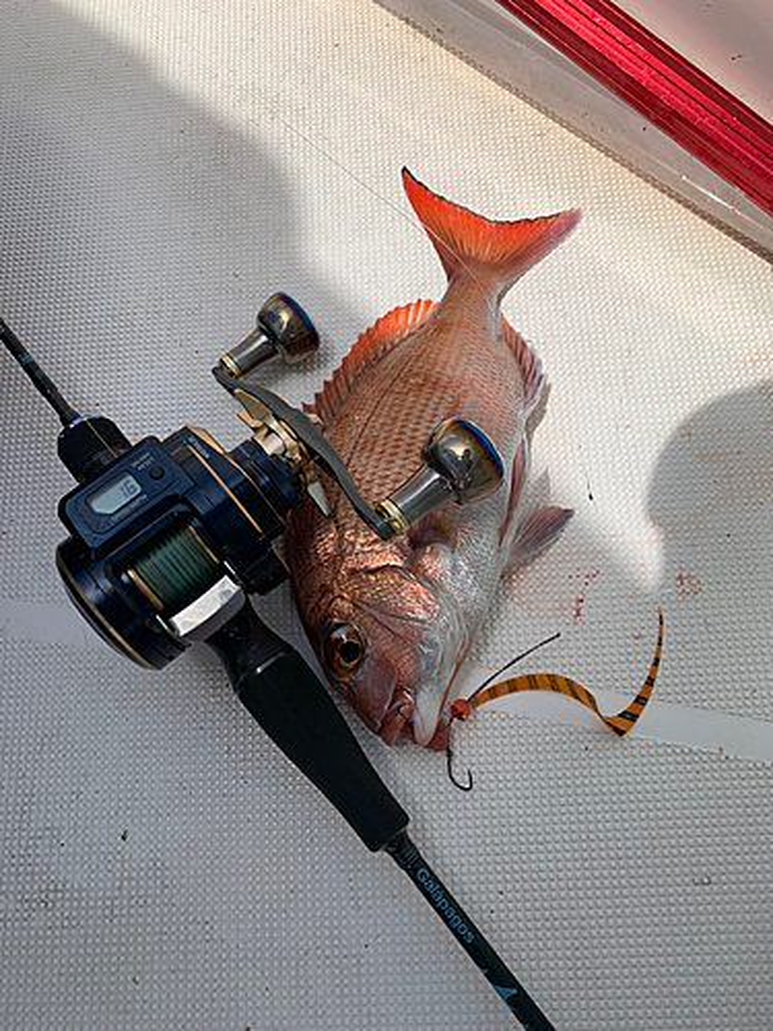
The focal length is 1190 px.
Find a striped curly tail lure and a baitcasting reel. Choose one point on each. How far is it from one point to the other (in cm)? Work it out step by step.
Striped curly tail lure: pixel (563, 689), depth ~ 40.8 cm
Baitcasting reel: pixel (221, 504), depth ~ 34.5 cm
Gap in the image plane ~ 12.5 cm
Depth gap = 40.8 - 34.5 = 6.3 cm
Distance = sqrt(gap in the image plane**2 + depth gap**2) = sqrt(12.5**2 + 6.3**2) = 14.0 cm
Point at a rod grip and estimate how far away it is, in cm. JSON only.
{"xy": [306, 724], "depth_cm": 37.4}
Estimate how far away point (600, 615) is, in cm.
41.6
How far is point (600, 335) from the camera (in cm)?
45.0
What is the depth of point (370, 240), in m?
0.468
